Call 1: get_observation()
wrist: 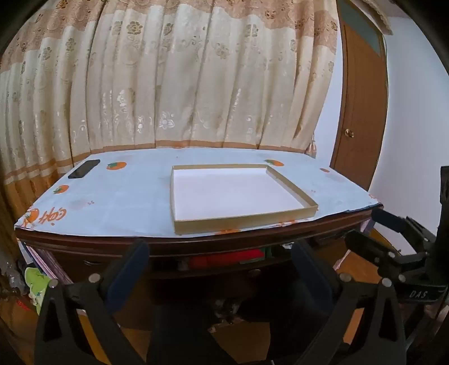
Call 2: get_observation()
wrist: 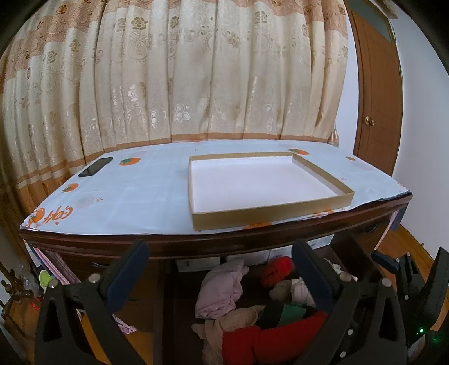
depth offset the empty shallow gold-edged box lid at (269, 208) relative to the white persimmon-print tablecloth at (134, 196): -0.080 meters
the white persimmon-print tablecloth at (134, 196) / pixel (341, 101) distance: 1.141 meters
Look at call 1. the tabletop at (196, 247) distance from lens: 0.278 meters
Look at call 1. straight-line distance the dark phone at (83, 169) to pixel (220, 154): 0.569 meters
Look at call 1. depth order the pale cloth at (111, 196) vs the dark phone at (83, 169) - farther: the dark phone
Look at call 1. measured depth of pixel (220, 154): 0.726 meters
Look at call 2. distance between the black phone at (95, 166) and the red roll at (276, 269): 0.627 meters
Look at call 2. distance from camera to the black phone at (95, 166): 0.482 meters
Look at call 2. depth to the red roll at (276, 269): 0.286 meters
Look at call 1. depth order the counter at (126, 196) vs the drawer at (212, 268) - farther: the counter
